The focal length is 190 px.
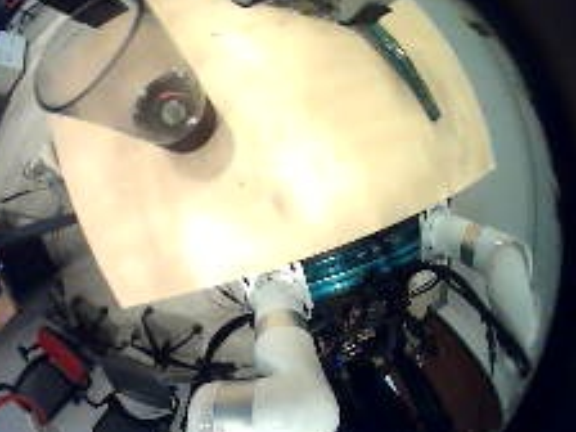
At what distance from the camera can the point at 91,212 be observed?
0.896 feet

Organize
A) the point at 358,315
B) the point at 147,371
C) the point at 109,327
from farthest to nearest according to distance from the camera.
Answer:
the point at 109,327
the point at 147,371
the point at 358,315

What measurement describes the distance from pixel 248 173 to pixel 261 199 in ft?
0.167

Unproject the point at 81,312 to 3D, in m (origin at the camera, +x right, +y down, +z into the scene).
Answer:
(-1.797, 0.883, 0.908)

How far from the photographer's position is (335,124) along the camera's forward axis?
0.348 metres

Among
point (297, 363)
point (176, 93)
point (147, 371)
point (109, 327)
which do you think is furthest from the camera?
point (109, 327)

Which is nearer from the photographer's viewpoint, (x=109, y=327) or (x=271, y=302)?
(x=271, y=302)

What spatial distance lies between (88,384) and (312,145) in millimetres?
2077

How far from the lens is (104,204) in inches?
11.00

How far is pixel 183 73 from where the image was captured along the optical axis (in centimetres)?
14.6

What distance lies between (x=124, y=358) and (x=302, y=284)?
1.032 metres

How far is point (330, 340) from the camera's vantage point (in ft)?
1.739

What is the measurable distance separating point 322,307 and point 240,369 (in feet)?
4.508

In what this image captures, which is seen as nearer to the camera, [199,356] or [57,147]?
[57,147]

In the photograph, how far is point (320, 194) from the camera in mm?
362

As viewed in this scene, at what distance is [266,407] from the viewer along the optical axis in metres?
0.133

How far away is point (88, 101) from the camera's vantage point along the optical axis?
2.81 inches

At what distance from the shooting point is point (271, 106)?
32.3cm

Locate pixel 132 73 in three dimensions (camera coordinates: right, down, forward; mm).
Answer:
(-94, -106, 86)

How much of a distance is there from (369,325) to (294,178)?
0.540 metres

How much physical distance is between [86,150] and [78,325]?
1971 millimetres

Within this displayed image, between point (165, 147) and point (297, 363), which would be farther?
point (165, 147)

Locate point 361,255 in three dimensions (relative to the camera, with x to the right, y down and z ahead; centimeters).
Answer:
(17.5, 8.8, 45.7)
